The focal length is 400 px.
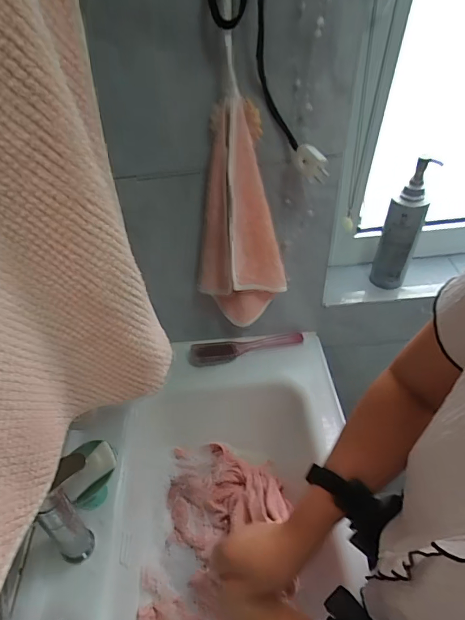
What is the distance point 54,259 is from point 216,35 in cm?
40.7

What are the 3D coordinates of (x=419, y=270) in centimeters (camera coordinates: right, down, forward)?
(40.9, -7.4, 94.8)

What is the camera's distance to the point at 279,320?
826 mm

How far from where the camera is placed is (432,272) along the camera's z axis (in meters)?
0.95

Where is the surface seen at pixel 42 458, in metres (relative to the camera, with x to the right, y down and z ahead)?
(-0.144, 0.113, 0.282)

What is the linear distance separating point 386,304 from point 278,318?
8.54 inches

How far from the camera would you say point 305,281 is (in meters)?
0.79

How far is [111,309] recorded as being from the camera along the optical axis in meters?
0.34

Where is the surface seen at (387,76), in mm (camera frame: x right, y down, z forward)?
(211, -315, 639)

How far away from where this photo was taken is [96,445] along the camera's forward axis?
586 mm

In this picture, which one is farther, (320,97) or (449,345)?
(320,97)

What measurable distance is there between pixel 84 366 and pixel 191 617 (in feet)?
1.58

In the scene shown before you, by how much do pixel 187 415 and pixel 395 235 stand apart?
0.51m

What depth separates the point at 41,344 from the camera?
0.31 meters

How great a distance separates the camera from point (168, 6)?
56.4 centimetres

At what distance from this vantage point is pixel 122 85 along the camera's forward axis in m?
0.56

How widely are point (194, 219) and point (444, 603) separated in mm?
575

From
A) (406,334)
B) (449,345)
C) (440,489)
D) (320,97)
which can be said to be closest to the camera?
(440,489)

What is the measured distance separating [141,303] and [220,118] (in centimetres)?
33.5

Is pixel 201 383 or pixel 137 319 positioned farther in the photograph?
pixel 201 383

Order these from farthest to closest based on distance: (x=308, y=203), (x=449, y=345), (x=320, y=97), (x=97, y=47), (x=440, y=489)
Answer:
(x=308, y=203) → (x=320, y=97) → (x=97, y=47) → (x=449, y=345) → (x=440, y=489)

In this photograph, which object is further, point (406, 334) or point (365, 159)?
point (406, 334)

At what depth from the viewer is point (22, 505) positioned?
0.26 metres
